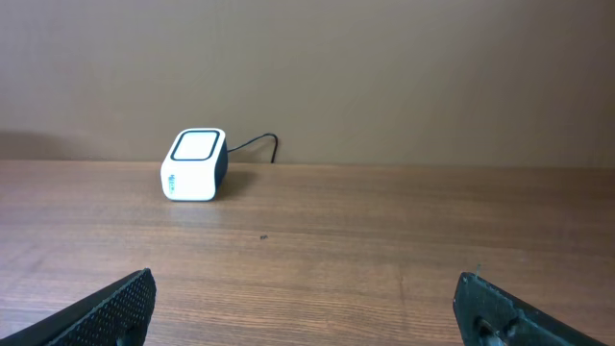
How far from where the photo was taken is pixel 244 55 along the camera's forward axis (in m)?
0.56

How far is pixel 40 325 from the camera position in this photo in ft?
0.20

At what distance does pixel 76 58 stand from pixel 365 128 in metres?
0.57

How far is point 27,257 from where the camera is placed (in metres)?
0.39

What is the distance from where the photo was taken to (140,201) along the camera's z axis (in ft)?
1.70

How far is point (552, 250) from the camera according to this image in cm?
38.0

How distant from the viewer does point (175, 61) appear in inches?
22.78

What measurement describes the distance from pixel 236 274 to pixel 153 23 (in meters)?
0.47

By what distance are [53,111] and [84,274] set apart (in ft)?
1.53

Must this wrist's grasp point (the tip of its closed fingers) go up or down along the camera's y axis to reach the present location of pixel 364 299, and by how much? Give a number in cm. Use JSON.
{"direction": "down", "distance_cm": 9.7}

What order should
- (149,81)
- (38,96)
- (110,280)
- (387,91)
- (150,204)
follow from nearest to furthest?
(110,280) → (150,204) → (387,91) → (149,81) → (38,96)

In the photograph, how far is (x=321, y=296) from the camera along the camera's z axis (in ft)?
1.07

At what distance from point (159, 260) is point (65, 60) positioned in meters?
0.49

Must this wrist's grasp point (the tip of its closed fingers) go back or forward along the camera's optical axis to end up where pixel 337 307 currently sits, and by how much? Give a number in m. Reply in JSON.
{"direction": "forward", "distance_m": 0.219}

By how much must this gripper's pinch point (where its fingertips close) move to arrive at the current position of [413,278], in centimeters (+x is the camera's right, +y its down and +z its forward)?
(12.2, 8.4, 25.2)

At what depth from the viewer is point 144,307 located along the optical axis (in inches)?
3.50

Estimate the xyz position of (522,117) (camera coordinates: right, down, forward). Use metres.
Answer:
(0.393, -0.098, 0.558)

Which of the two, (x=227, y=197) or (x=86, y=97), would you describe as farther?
(x=86, y=97)

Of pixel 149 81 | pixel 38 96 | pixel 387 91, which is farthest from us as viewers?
pixel 38 96

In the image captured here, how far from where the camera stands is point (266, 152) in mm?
643

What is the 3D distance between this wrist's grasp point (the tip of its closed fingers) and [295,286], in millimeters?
260

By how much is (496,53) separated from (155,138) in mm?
664

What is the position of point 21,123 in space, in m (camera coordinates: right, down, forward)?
(-0.619, -0.106, 0.675)

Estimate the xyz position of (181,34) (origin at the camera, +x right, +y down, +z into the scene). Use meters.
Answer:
(-0.222, -0.248, 0.556)

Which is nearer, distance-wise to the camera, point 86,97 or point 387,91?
point 387,91

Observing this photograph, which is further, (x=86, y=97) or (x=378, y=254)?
(x=86, y=97)

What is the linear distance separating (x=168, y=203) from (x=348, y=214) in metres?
0.29
